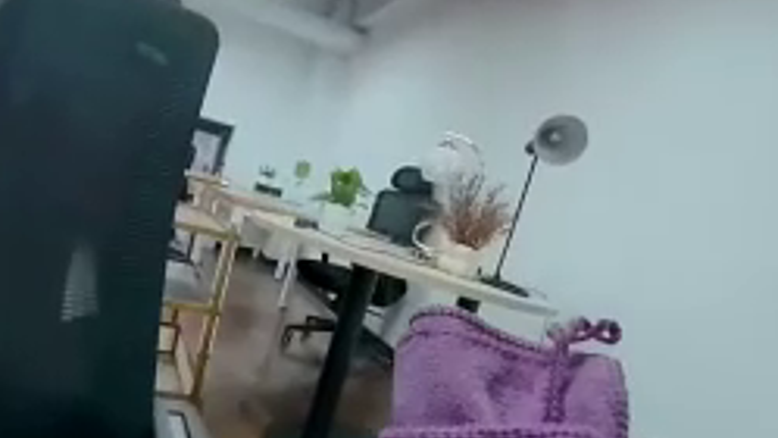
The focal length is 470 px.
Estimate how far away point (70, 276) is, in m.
0.31
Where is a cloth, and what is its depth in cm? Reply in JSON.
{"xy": [507, 427], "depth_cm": 10.8}
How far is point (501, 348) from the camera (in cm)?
13.3
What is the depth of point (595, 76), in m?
1.80
